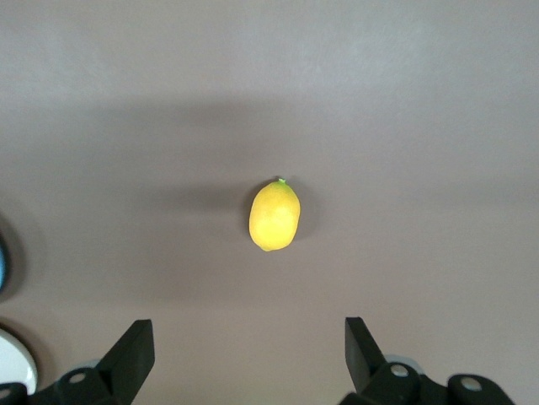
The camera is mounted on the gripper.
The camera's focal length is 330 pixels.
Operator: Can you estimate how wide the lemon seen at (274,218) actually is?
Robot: About 5.8 cm, judging by the image.
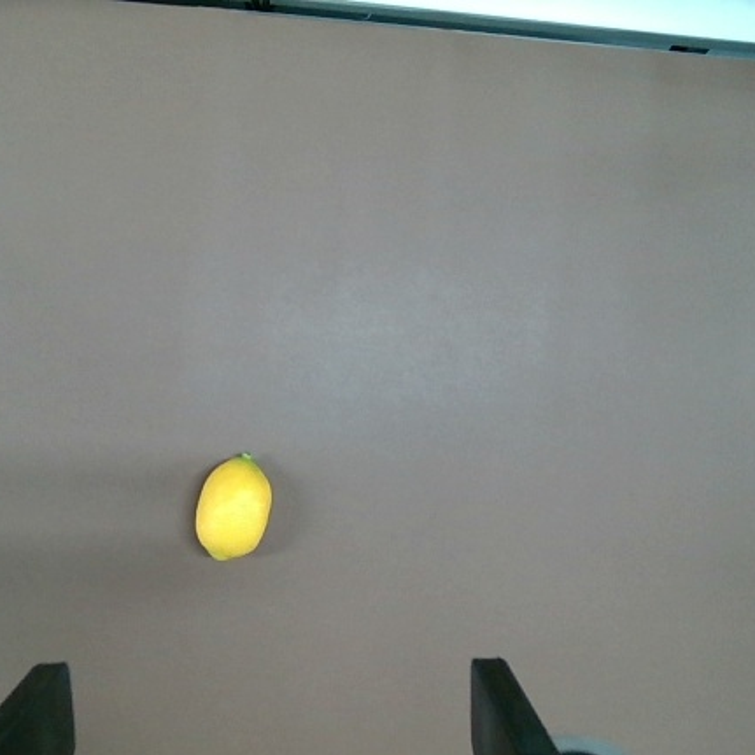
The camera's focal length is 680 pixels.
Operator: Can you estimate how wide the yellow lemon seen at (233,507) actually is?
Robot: About 5.9 cm, judging by the image.
